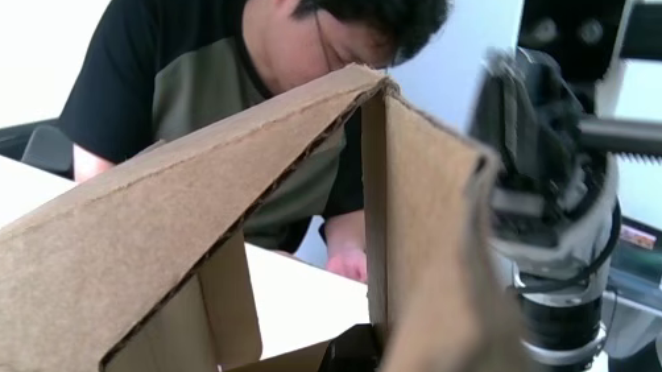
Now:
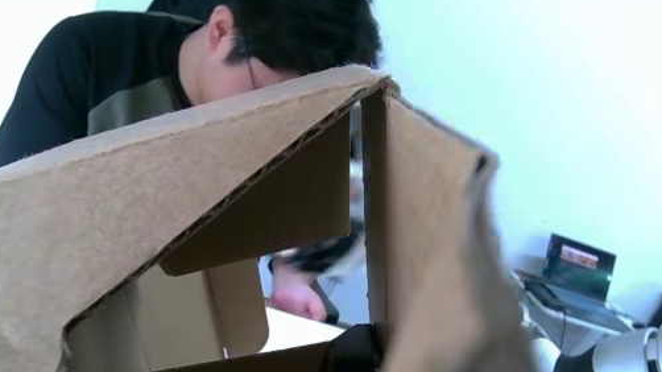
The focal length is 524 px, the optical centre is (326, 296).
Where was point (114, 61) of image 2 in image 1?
[180, 22]
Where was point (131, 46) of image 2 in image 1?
[196, 6]
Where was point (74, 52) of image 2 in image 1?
[142, 13]
